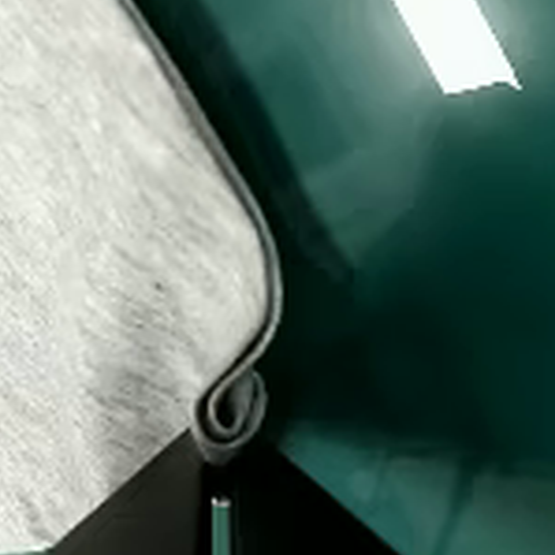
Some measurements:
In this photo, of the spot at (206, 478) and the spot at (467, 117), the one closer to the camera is the spot at (467, 117).
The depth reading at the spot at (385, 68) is 0.12 m.
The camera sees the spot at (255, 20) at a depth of 0.12 m.
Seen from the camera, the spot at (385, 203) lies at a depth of 0.13 m.
